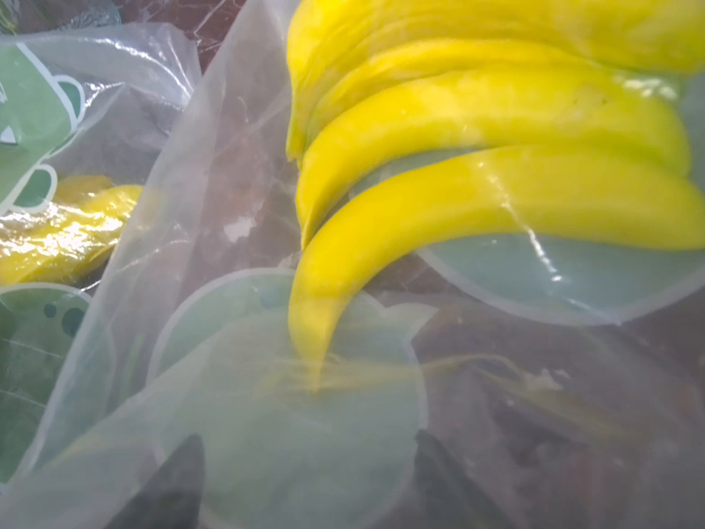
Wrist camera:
Q: Could you estimate how far the banana at (610,177) is from the fingertips of the gripper?
A: 14.0 cm
B: 9.6 cm
A: A
